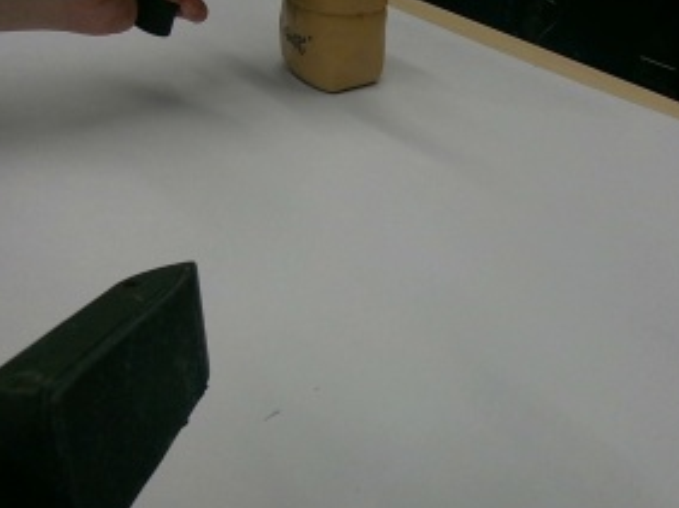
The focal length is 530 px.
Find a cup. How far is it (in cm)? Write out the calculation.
Position in the image: (335, 30)
Endpoints: (280, 26), (384, 26)
Span in pixels = 384 - 280 = 104 px
Real span ≈ 7.4 cm
Depth = focal length * real span / span in pixels = 530 * 7.4 / 104 = 37.7 cm
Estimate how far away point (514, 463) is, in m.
0.18
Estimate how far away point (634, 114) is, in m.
0.41
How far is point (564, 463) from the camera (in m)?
0.19
